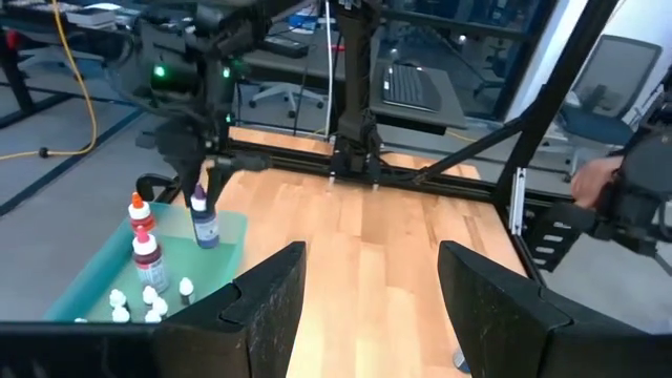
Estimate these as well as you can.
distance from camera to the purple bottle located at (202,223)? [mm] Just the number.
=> 503
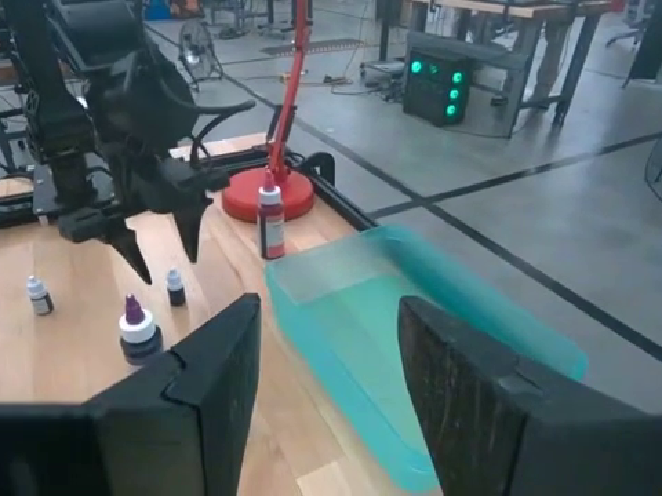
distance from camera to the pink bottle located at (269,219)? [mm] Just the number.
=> 559
